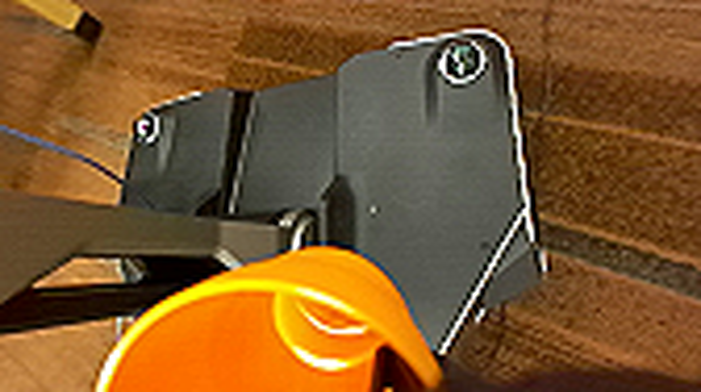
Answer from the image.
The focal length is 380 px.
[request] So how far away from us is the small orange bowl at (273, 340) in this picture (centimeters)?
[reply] 16.0
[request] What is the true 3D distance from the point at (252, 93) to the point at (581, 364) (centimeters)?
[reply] 70.6
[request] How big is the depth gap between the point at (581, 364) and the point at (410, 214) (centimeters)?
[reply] 16.2
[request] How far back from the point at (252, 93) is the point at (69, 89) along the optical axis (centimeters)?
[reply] 60.8
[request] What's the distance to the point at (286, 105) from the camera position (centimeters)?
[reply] 59.9
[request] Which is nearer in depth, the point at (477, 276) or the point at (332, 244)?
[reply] point at (477, 276)
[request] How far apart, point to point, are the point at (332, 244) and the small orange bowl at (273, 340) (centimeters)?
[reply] 30.6
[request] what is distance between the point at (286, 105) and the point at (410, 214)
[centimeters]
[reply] 28.3
